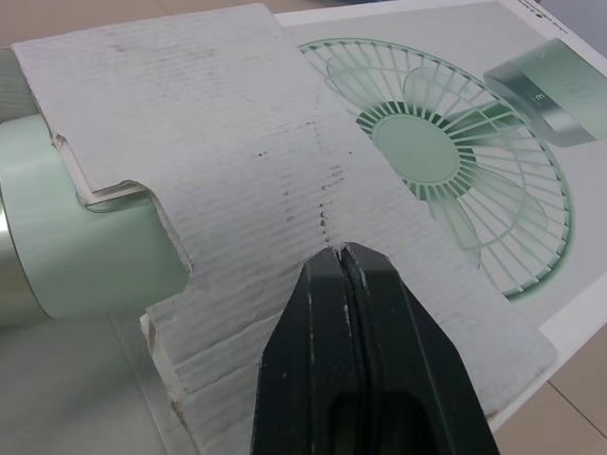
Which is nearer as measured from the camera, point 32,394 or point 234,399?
point 234,399

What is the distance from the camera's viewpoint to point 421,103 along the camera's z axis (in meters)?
0.156

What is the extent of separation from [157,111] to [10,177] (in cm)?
3.9

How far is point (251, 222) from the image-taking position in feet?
0.347

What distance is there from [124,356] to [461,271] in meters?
0.121

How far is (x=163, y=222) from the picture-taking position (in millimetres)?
100

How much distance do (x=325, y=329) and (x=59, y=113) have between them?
0.088 meters

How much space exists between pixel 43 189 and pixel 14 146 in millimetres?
15

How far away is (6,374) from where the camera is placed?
0.461 ft

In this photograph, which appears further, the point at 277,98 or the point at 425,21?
the point at 425,21

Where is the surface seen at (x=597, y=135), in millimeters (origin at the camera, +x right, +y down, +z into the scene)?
(124, -38, 172)

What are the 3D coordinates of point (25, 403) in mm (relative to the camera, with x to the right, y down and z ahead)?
(-92, 58, 137)

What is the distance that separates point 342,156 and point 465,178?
0.154ft

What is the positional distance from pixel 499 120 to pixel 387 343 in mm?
126

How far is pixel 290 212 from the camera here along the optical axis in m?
0.110

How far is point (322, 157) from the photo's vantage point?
0.122 m

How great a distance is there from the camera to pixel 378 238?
0.113 metres

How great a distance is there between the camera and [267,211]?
4.28 inches

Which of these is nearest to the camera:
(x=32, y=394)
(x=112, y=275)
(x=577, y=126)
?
(x=112, y=275)

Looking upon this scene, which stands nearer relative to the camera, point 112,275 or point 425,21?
point 112,275

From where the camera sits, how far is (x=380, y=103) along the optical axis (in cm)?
15.0

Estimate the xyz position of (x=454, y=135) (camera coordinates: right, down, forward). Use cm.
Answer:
(5.5, -3.3, 15.0)

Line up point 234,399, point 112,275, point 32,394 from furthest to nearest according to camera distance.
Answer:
point 32,394 → point 112,275 → point 234,399
